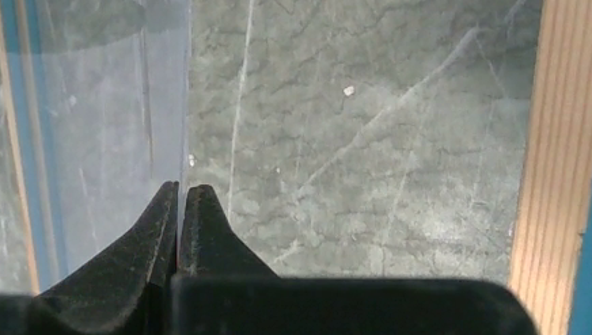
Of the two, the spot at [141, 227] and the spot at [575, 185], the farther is the spot at [575, 185].
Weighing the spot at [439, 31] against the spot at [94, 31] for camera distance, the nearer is the spot at [439, 31].
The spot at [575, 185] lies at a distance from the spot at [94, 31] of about 24 centimetres.
